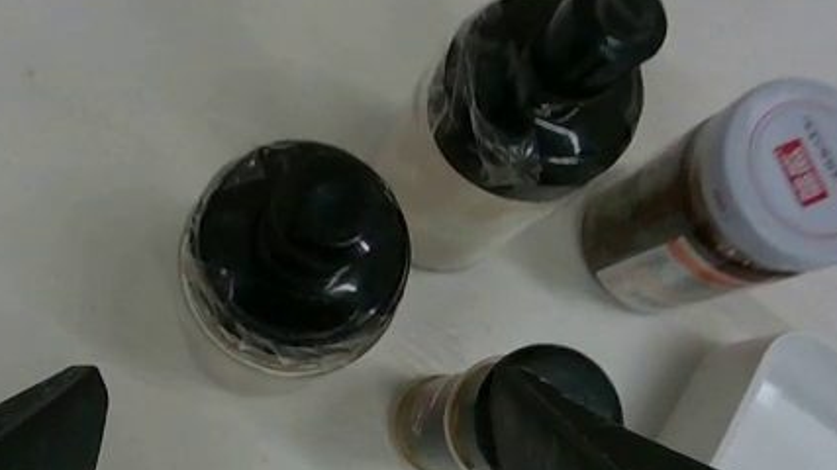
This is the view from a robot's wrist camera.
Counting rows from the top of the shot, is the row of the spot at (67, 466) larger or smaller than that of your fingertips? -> larger
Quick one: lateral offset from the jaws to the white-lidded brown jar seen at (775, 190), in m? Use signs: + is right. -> 0.145
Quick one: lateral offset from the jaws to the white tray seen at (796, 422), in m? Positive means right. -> 0.207
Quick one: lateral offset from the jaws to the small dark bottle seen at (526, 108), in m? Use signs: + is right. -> 0.060
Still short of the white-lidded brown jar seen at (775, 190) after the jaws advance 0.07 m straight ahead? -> yep
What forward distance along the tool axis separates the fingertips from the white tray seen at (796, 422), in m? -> 0.082
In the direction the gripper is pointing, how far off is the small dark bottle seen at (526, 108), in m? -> 0.087
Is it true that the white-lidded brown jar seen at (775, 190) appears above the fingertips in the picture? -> yep
